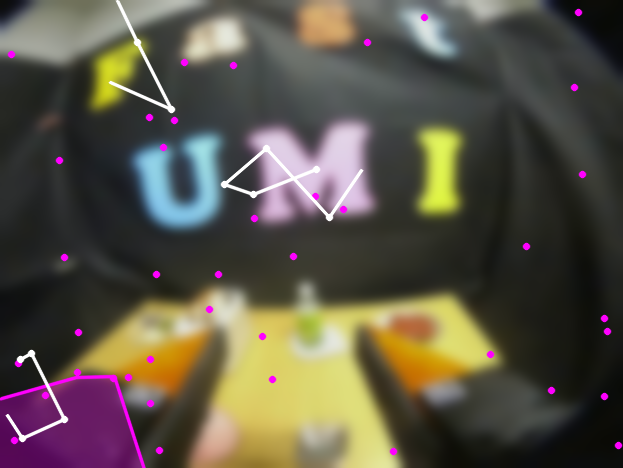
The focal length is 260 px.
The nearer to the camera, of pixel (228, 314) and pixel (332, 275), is pixel (228, 314).
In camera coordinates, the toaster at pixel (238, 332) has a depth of 0.59 m.
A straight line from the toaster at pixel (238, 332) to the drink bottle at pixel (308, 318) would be 0.19 m long.
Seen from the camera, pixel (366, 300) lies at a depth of 0.92 m.
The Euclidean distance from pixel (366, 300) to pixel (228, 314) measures 0.53 m.
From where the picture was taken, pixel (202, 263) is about 0.89 m away.
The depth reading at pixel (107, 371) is 0.45 m.
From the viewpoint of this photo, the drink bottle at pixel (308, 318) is 0.57 m away.
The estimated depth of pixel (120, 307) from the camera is 0.95 m.
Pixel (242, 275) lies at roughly 0.90 m from the camera.
